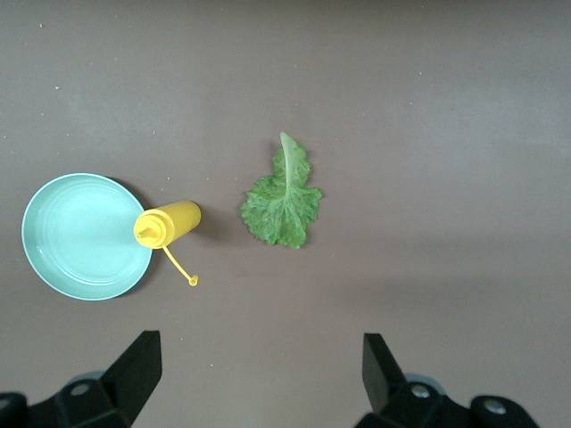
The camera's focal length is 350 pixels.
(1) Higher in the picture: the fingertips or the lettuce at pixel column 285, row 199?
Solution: the lettuce at pixel column 285, row 199
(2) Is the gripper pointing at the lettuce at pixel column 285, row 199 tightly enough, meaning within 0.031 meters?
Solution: nope
